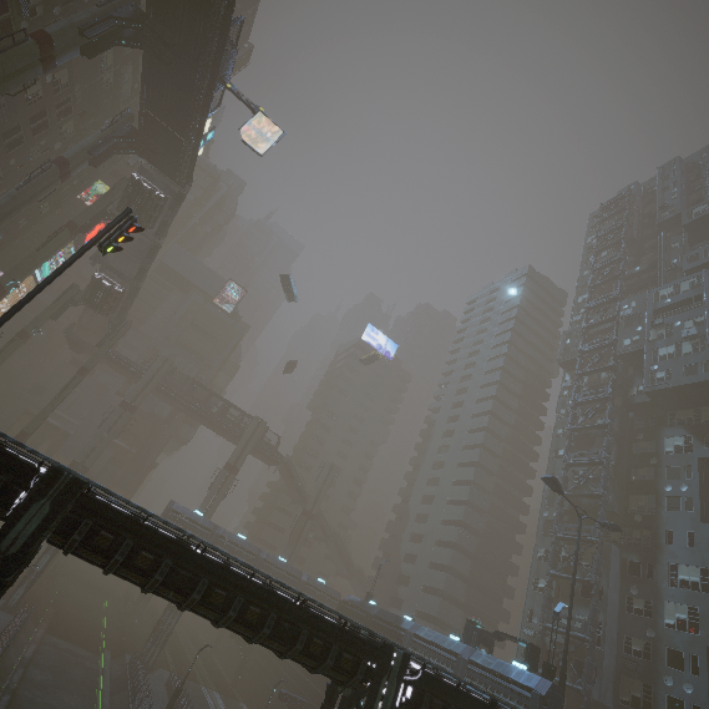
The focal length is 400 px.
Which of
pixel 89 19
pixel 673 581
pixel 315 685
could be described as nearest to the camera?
pixel 89 19

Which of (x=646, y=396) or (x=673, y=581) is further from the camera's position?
(x=646, y=396)

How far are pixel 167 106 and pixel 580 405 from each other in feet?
172

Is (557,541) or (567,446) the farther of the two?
(567,446)

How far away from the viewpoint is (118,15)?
84.1ft

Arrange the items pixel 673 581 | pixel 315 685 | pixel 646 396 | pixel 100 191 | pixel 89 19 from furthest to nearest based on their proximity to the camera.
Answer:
pixel 100 191
pixel 646 396
pixel 315 685
pixel 673 581
pixel 89 19

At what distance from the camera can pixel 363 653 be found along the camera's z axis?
14668 mm

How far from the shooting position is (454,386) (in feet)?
254

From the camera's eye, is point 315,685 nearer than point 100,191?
Yes

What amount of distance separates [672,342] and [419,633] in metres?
38.0

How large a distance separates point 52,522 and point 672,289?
5869 cm

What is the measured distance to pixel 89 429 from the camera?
61.6 m

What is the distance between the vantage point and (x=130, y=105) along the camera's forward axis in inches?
1845

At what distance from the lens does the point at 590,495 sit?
4036 centimetres

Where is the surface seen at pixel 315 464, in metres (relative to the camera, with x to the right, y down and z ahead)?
(-7.92, 21.92, 79.70)

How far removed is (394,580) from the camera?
58780mm

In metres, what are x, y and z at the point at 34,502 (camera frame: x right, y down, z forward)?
(-9.45, 4.36, 11.44)

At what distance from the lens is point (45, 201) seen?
137ft

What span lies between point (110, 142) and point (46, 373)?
54952 mm

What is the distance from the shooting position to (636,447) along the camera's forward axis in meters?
42.4

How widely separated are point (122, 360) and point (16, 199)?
3044cm

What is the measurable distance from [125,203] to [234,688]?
5676cm

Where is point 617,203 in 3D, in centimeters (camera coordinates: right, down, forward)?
(4267, -2459, 6635)
